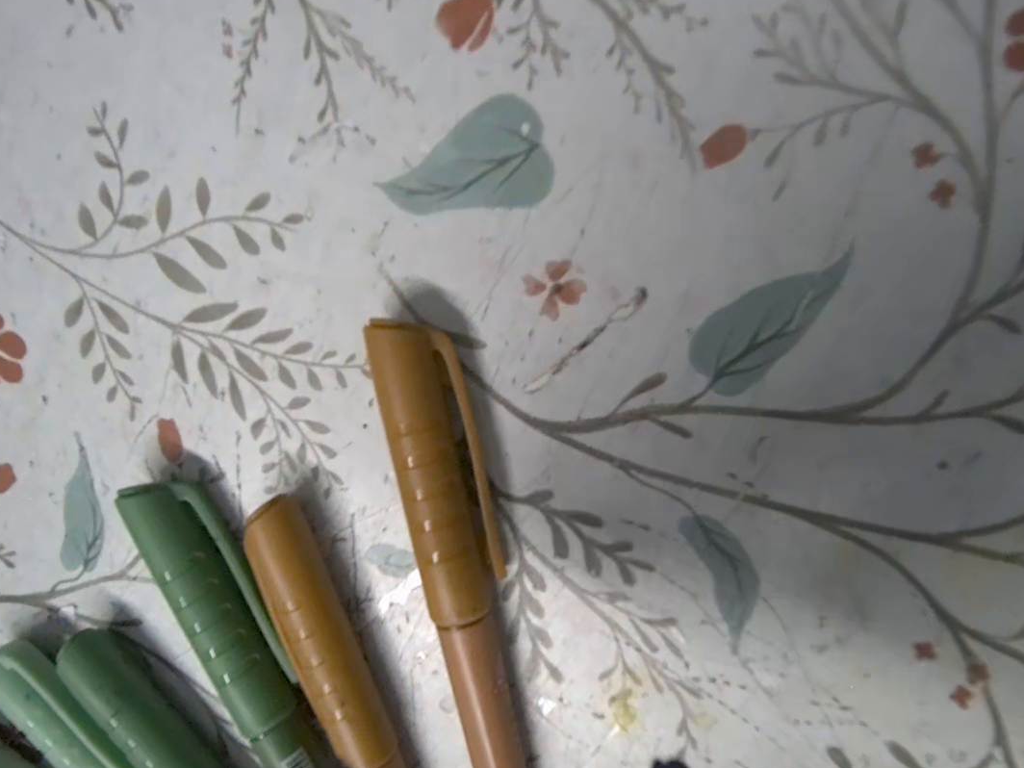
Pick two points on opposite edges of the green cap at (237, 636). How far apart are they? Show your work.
Actual size ≈ 5.6 cm
Opposite edges: (154, 484), (283, 719)
Size in the image = √((283 - 154)² + (719 - 484)²) = 268 px
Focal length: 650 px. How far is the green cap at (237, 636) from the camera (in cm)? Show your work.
Depth = focal length × actual size / size in the image = 650 × 5.6 / 268 = 13.6 cm
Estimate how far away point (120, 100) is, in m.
0.14
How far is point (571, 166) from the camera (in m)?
0.12
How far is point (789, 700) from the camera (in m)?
0.13
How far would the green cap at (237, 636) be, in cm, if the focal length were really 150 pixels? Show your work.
Depth = focal length × actual size / size in the image = 150 × 5.6 / 268 = 3.1 cm
